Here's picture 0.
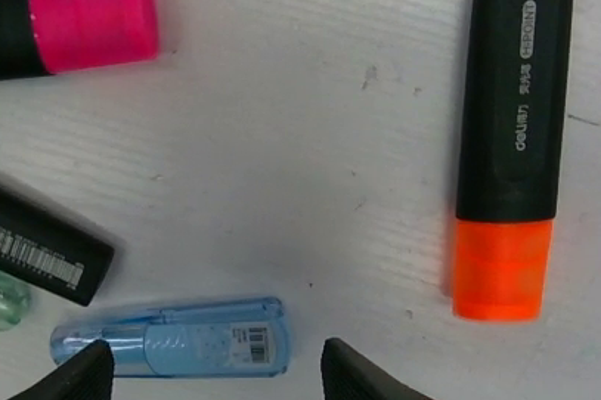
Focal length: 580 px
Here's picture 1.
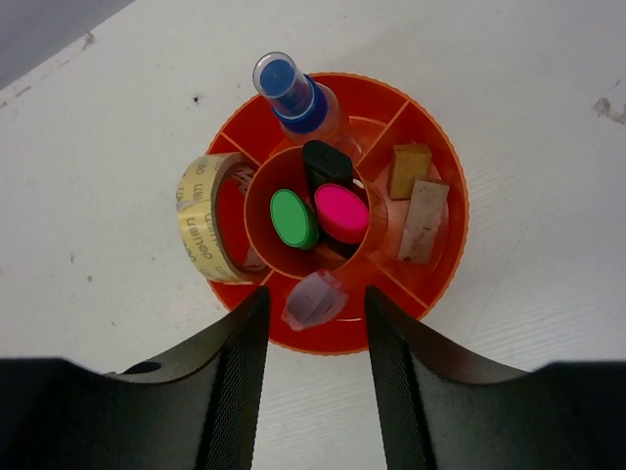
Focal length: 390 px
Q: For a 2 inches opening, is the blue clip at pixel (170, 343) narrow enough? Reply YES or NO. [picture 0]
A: YES.
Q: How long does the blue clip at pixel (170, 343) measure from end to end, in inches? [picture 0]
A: close to 3.3 inches
